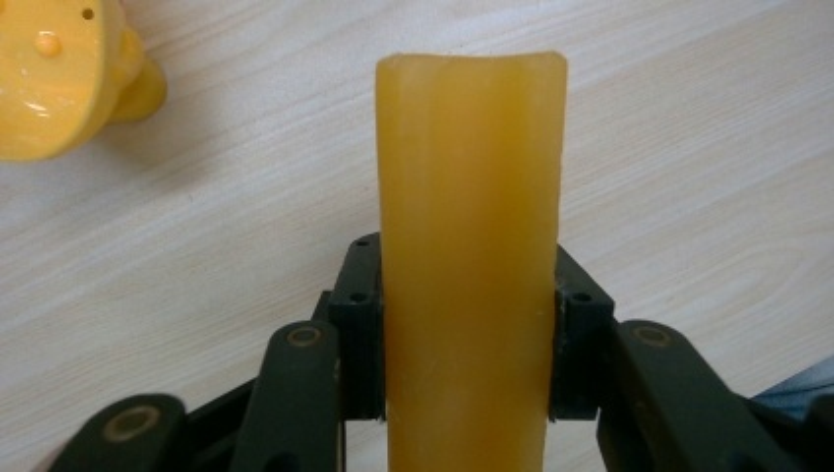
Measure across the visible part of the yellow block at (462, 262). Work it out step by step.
Actual size ≈ 3.1 cm
Endpoints: (382, 262), (553, 262)
Size in pixels = 553 - 382 = 171 px
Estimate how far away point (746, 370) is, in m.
0.228
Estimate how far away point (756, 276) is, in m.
0.226
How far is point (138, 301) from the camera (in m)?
0.183
